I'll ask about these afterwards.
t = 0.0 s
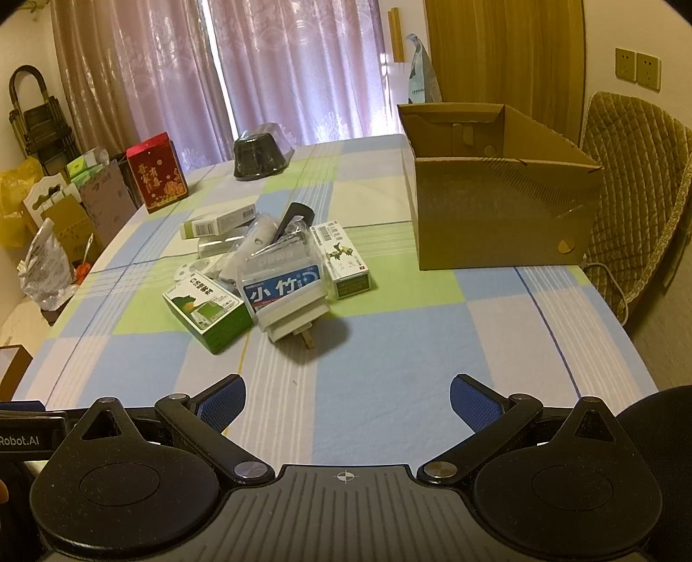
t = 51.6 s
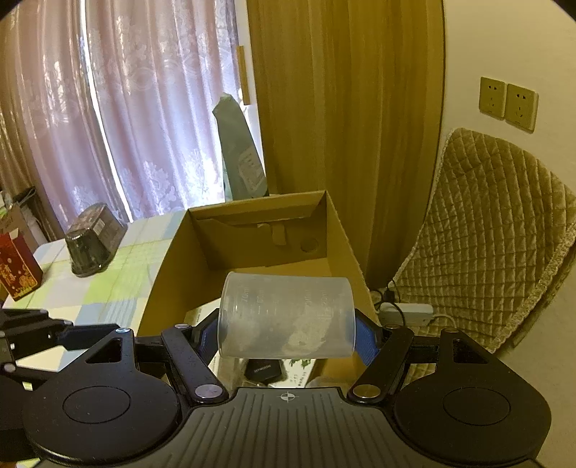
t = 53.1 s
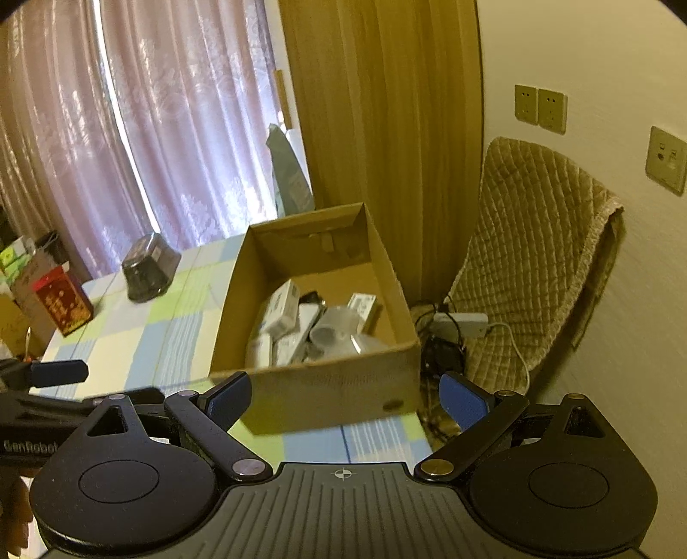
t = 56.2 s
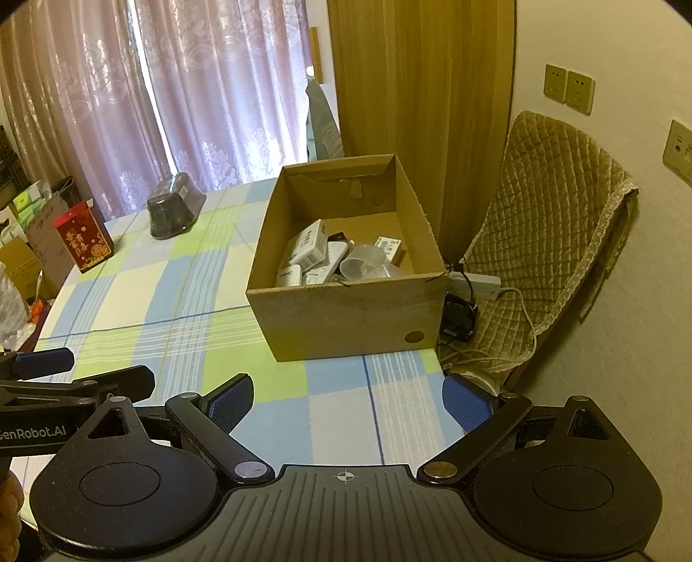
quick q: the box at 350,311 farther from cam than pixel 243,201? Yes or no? no
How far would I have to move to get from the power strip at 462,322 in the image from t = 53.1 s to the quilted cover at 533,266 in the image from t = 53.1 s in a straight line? A string stretched from the power strip at 462,322 in the image from t = 53.1 s to the quilted cover at 533,266 in the image from t = 53.1 s would measure 26.0 cm.
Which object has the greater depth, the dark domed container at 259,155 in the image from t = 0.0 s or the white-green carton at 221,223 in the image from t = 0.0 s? Comparing how far the dark domed container at 259,155 in the image from t = 0.0 s and the white-green carton at 221,223 in the image from t = 0.0 s are from the camera, the farther is the dark domed container.
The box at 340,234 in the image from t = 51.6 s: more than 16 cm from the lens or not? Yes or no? yes
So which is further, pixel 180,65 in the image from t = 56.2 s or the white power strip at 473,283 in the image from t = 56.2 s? Of pixel 180,65 in the image from t = 56.2 s and the white power strip at 473,283 in the image from t = 56.2 s, the more distant from the viewpoint is pixel 180,65 in the image from t = 56.2 s.
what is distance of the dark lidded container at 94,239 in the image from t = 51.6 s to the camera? The distance between the lens and the dark lidded container at 94,239 in the image from t = 51.6 s is 47.0 cm.
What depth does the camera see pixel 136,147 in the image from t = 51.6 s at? The range from the camera to pixel 136,147 in the image from t = 51.6 s is 123.6 cm.
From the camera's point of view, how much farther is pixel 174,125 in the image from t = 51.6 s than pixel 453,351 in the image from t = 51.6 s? The distance from the camera to pixel 174,125 in the image from t = 51.6 s exceeds that to pixel 453,351 in the image from t = 51.6 s by 114.5 cm.
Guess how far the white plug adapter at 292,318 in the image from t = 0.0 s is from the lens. The distance between the camera and the white plug adapter at 292,318 in the image from t = 0.0 s comes out to 26.0 cm.
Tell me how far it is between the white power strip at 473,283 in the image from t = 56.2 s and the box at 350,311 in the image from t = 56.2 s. The segment joining the white power strip at 473,283 in the image from t = 56.2 s and the box at 350,311 in the image from t = 56.2 s has a length of 60.6 cm.
